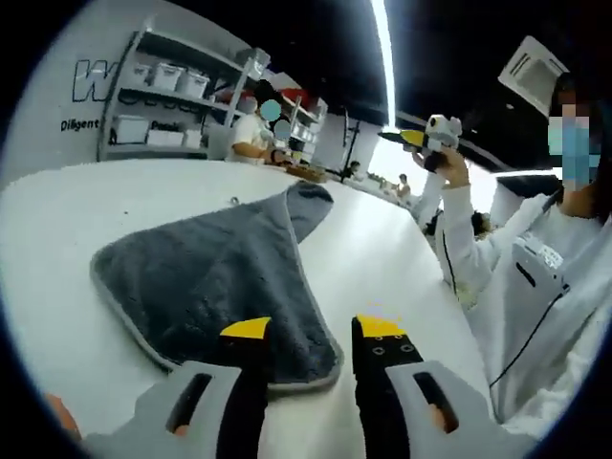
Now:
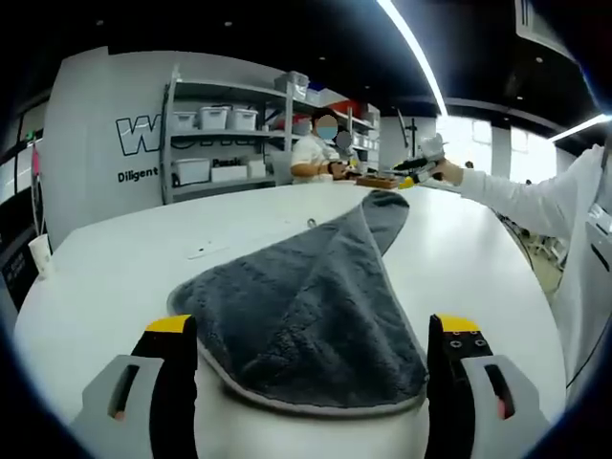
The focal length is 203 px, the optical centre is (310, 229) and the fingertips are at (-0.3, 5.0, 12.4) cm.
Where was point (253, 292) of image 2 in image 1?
[171, 260]
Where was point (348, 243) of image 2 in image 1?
[267, 226]
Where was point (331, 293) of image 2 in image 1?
[245, 269]
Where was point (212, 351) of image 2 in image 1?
[131, 316]
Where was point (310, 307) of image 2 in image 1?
[223, 281]
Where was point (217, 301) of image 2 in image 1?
[137, 266]
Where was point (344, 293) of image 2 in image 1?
[258, 271]
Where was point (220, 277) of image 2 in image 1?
[142, 243]
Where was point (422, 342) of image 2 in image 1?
[334, 332]
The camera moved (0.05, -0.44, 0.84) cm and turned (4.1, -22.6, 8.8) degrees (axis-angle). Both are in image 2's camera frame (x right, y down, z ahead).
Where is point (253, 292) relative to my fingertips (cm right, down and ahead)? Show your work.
Match in image 1: (171, 260)
Lens distortion: too large to triangulate
Estimated depth: about 21.3 cm
Right of the camera: about -6.3 cm
Down from the camera: about 7.0 cm
Offset = (right, down, depth) - fingertips = (-6.3, 7.0, 21.3) - (-0.3, 5.0, 12.4) = (-6.0, 2.0, 8.9) cm
If I closed now, would that point be between the fingertips? no
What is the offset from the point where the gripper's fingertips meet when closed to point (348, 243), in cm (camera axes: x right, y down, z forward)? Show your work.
Match in image 1: (267, 226)
Lens distortion: small
Without the rotation = (267, 226) rotated by (-4.1, 22.6, -8.8) degrees = (349, 241)
Parallax in y = 241 - 243 = -2 px, too small to triangulate
Estimated depth: about 34.9 cm
Right of the camera: about 6.7 cm
Down from the camera: about 2.4 cm
Offset = (right, down, depth) - fingertips = (6.7, 2.4, 34.9) - (-0.3, 5.0, 12.4) = (7.0, -2.6, 22.5) cm
If I closed now, would that point be between the fingertips? no
